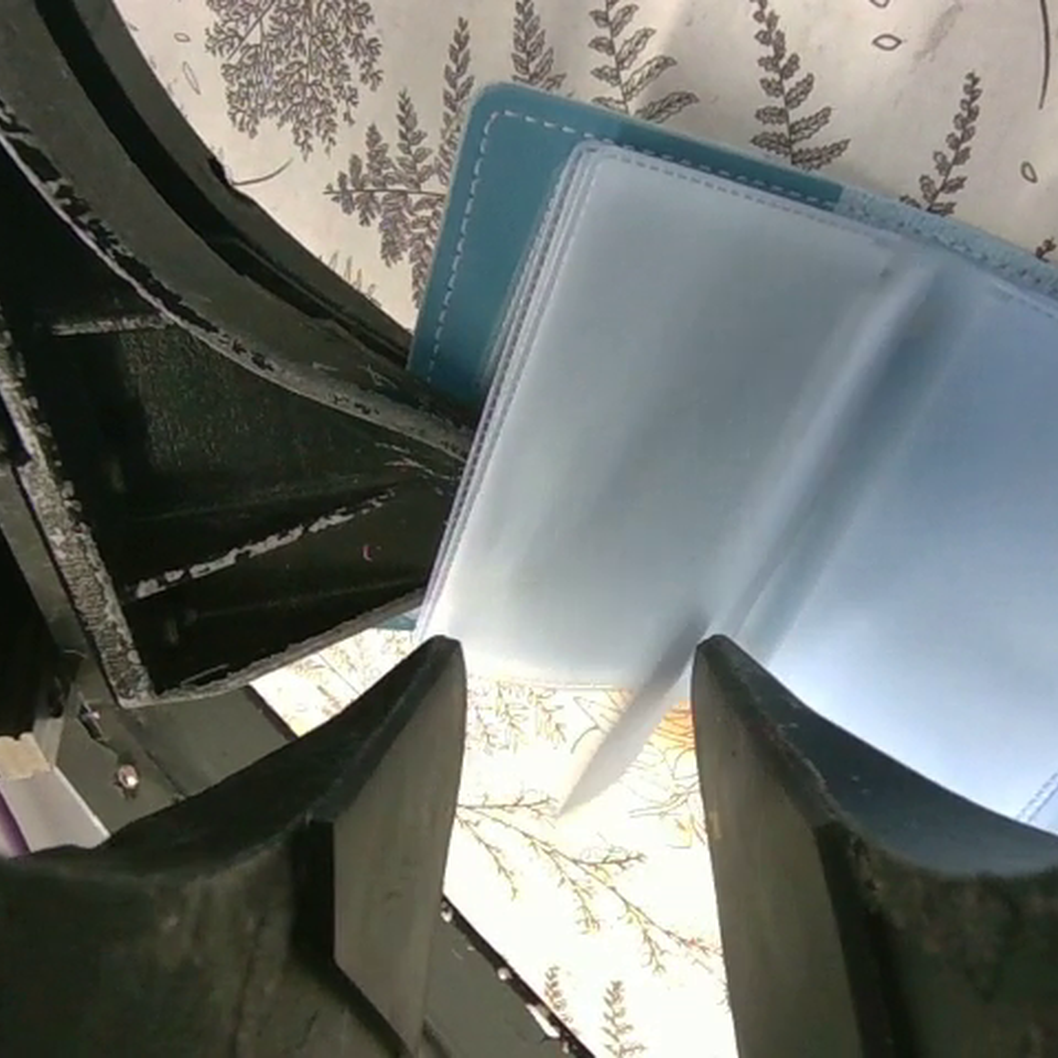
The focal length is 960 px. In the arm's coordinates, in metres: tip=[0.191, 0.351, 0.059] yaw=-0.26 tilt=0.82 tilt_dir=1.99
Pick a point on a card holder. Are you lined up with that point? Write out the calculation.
Card holder: at (829, 457)
Spot straight below the gripper: (670, 604)
Error right in the image ≈ 0.024 m
Error up in the image ≈ 0.027 m
Image right, in the arm's axes = (cos(yaw), sin(yaw)) = (cos(-0.26), sin(-0.26)) = (0.966, -0.257)
Image up, in the arm's axes = (-sin(yaw), cos(yaw)) = (0.257, 0.966)
Move = error right * image right + error up * image up = 0.024 * (0.966, -0.257) + 0.027 * (0.257, 0.966) = (0.030, 0.020) m
New position = tip + move = (0.191, 0.351) + (0.030, 0.020) = (0.221, 0.371) m
Length of the move = sqrt(0.030^2 + 0.020^2) = 0.036 m
Lined up (within 0.02 m)? 0.036 >= 0.02, so no
